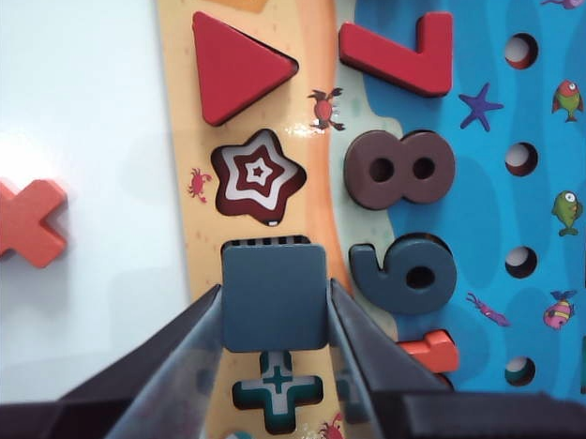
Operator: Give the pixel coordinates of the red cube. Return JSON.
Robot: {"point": null}
Operator: What is the depth value of the spot at 52,332 in inches? Return JSON.
Robot: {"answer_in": 6.0}
Operator: Locate the cube and estimate the distance from the camera (inches). Return JSON.
Robot: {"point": [276, 295], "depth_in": 5.0}
